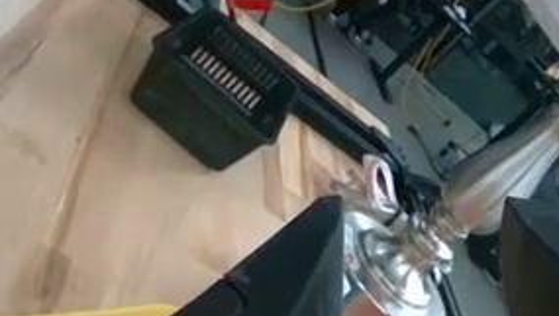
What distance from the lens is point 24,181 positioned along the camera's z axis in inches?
14.31

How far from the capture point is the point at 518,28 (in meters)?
4.034

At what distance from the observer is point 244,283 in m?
0.076

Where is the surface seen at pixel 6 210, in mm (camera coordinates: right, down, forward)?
(-133, 26, 341)

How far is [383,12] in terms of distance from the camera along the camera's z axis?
417.0 cm

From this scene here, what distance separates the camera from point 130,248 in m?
0.383

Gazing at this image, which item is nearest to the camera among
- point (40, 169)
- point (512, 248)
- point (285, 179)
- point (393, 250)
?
point (512, 248)

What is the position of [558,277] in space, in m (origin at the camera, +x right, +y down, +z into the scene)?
(0.036, 0.016, 0.080)

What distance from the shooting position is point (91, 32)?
52.1 cm

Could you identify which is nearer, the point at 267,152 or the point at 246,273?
the point at 246,273

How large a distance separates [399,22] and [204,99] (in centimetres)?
389.0

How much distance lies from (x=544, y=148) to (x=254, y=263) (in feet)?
1.360

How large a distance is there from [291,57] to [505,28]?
3642 millimetres

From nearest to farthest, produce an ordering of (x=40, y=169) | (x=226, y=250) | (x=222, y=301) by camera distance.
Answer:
(x=222, y=301)
(x=40, y=169)
(x=226, y=250)

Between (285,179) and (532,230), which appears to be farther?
(285,179)

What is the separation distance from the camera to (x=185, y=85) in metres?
0.471

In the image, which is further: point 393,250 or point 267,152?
point 267,152

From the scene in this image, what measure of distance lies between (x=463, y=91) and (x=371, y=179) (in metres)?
3.839

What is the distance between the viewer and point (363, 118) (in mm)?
824

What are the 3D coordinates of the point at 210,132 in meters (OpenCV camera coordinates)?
(-0.048, -0.019, 0.482)

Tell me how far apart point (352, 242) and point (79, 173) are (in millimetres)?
212

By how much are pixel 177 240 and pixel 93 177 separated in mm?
64

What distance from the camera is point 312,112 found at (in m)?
0.715
